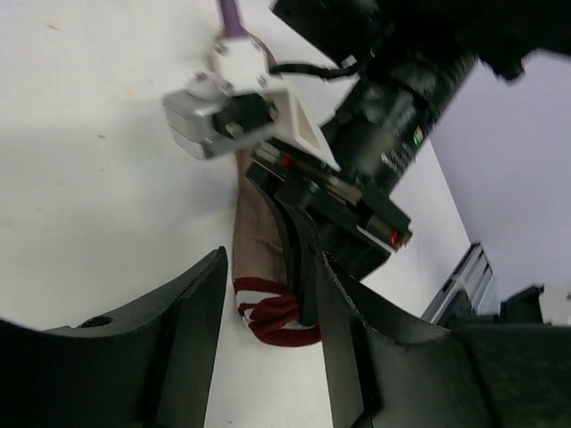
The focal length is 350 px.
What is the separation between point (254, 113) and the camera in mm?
149

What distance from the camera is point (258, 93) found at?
146 millimetres

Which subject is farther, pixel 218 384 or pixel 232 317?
pixel 232 317

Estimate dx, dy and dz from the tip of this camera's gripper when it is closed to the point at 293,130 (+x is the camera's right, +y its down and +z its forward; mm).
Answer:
(10, -57, 13)

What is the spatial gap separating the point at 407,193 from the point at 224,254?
0.444 meters

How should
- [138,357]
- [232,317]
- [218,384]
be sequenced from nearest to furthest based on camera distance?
[138,357] < [218,384] < [232,317]

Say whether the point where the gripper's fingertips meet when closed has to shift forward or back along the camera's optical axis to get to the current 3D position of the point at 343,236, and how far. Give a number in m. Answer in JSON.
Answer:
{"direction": "forward", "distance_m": 0.059}

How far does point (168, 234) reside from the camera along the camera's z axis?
0.235 m

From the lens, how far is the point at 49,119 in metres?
0.202

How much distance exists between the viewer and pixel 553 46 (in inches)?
5.96

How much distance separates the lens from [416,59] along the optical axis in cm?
18.9

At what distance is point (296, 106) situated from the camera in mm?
158

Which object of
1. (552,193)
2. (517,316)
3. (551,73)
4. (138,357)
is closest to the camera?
(138,357)

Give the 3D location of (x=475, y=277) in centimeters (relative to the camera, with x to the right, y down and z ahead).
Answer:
(35.0, 11.3, 63.4)

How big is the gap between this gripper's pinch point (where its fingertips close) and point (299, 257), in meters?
0.085

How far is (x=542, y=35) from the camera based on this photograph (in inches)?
5.84

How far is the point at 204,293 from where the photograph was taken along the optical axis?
0.109 meters

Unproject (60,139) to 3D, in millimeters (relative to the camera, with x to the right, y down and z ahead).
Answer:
(-132, -45, 204)

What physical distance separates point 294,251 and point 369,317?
0.152m

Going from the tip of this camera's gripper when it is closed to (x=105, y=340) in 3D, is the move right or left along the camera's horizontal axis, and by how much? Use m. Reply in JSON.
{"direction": "left", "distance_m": 0.021}

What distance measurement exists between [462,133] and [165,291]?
0.706 m

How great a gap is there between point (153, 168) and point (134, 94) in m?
0.055

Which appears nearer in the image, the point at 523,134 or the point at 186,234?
the point at 186,234

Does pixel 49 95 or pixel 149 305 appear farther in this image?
pixel 49 95

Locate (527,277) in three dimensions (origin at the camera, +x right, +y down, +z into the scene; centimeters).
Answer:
(47.5, 12.0, 67.4)

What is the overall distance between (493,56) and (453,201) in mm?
562

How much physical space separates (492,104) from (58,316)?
0.709m
